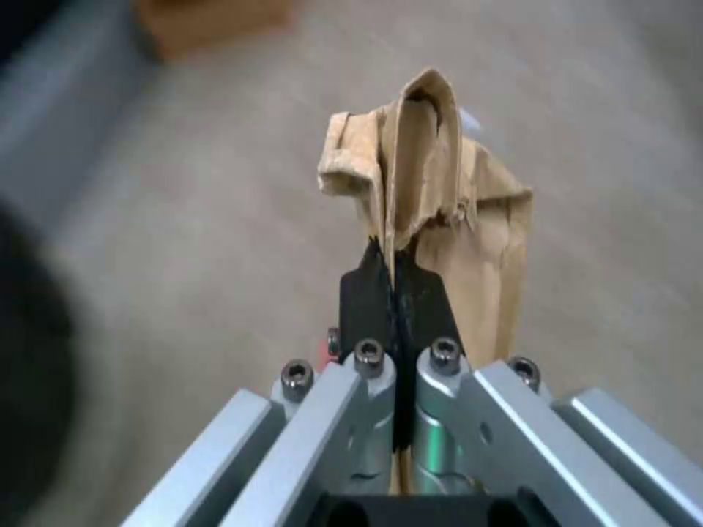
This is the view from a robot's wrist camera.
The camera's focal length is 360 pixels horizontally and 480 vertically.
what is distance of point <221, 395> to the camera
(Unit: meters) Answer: 0.479 meters
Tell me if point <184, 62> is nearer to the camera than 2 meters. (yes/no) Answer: yes
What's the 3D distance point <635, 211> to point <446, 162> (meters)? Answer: 0.441 meters
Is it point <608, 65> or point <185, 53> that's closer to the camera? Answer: point <608, 65>
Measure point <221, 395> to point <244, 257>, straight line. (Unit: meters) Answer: 0.187 meters
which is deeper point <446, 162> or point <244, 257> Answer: point <244, 257>
